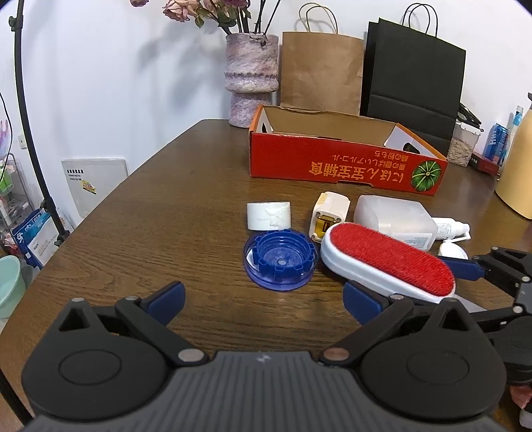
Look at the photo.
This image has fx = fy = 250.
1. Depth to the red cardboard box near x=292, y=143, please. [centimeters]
32.5
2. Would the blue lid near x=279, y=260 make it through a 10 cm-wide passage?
yes
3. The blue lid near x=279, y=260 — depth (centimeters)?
20.8
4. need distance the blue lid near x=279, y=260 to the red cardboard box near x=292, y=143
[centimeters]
18.4
